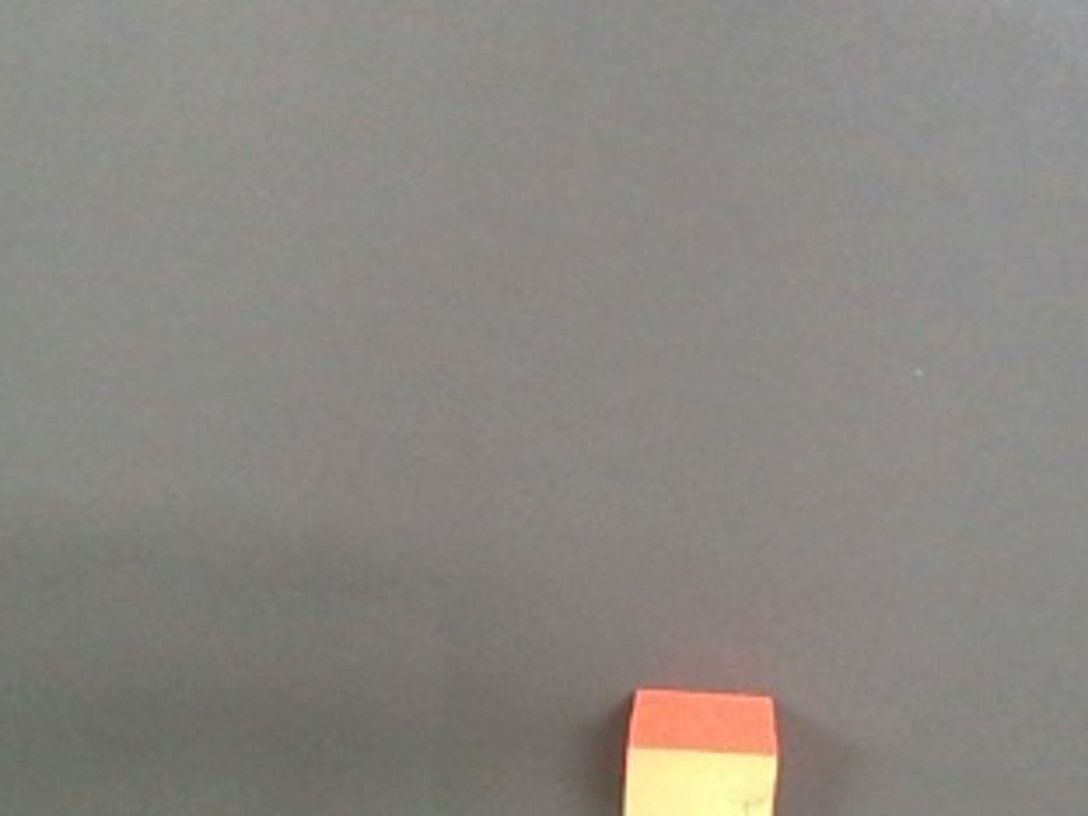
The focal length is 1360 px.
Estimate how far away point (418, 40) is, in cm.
55.1
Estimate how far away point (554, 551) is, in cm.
59.6
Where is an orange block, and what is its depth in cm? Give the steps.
Position in the image: (701, 747)
Opposite edges: (628, 788), (771, 797)
Apparent span = √((771 - 628)² + (797 - 788)²) = 143 px
True span ≈ 6.0 cm
Distance from the camera = focal length × true span / apparent span = 1360 × 6.0 / 143 = 57.1 cm
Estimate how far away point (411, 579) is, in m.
0.604
